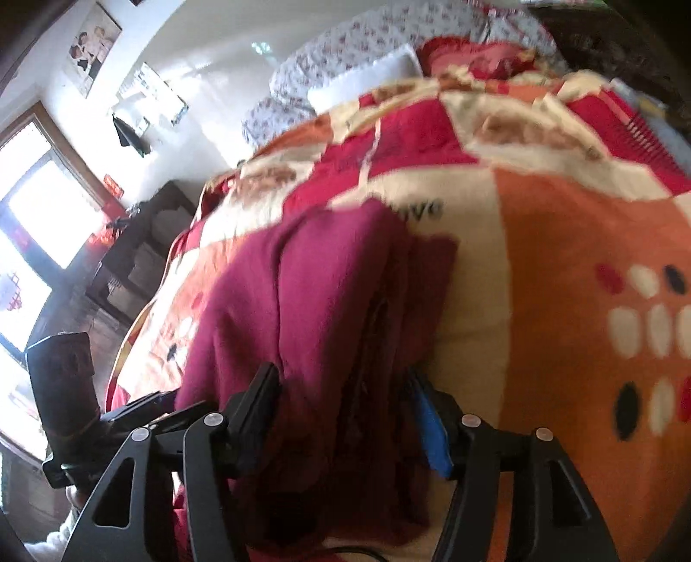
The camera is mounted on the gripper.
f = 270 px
distance camera pixel (x=337, y=505)
Roughly is fine. Answer: Roughly 9 centimeters.
What's the range from the camera to pixel (x=546, y=348)? Roughly is fine. Answer: Roughly 12 centimeters from the viewpoint.
what is distance between pixel (x=546, y=348) and pixel (x=235, y=125)
Roughly is fine. Answer: The distance is about 165 centimeters.
Range to pixel (x=359, y=156)? Roughly is fine. Answer: Its depth is about 36 centimeters.
Pixel (x=235, y=125) or pixel (x=113, y=331), which one's closer? Answer: It looks like pixel (x=235, y=125) is nearer.
how far is pixel (x=113, y=331) from pixel (x=365, y=383) in real life
Roughly is fine. Answer: It comes to 276 centimeters.
what depth is pixel (x=365, y=383) at
Roughly is fine. Answer: Depth: 11 centimeters.
Guess how far pixel (x=540, y=415) is from the lens. Roughly is fine. Answer: Approximately 11 centimeters.
